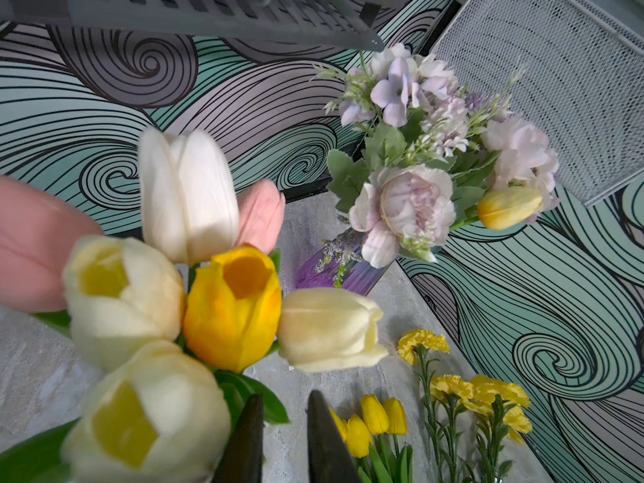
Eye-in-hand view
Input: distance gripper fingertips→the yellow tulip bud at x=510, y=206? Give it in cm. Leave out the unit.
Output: 25.1
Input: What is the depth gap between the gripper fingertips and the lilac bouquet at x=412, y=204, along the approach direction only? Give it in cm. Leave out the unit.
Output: 9.7
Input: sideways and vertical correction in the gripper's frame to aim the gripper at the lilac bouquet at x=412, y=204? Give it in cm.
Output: 7.8 to the right, 3.4 up
